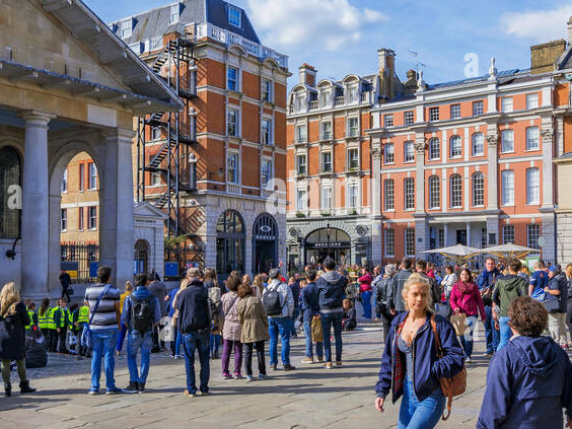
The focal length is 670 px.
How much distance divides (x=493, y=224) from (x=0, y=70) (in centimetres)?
3752

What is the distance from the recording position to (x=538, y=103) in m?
47.7

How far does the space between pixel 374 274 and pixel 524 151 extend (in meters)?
27.3

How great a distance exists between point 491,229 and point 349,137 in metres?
15.0

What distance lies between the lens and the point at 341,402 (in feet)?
28.6

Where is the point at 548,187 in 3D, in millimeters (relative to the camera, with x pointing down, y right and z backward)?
(-1921, 18787, -46889)

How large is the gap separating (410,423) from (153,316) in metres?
5.87

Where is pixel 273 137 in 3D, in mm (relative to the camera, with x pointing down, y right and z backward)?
(-5355, -786, -47348)

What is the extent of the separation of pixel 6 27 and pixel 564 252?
32802 millimetres

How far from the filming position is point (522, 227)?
48.2 meters

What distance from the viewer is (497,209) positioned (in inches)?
1937

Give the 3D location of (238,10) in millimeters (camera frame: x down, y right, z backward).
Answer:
(-15141, -3394, -50890)

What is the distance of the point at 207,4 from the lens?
154 ft

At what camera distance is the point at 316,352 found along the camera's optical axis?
42.6 feet

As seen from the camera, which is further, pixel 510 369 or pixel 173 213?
pixel 173 213

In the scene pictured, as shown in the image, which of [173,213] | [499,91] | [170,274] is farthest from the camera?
[499,91]

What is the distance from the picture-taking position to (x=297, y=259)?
195 ft

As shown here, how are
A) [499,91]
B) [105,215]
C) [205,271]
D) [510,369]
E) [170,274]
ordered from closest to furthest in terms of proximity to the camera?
[510,369]
[205,271]
[105,215]
[170,274]
[499,91]

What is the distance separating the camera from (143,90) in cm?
2612

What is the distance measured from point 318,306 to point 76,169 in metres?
38.5

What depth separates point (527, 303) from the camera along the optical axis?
4155 millimetres

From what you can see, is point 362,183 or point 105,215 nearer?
point 105,215

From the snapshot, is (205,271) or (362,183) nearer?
(205,271)
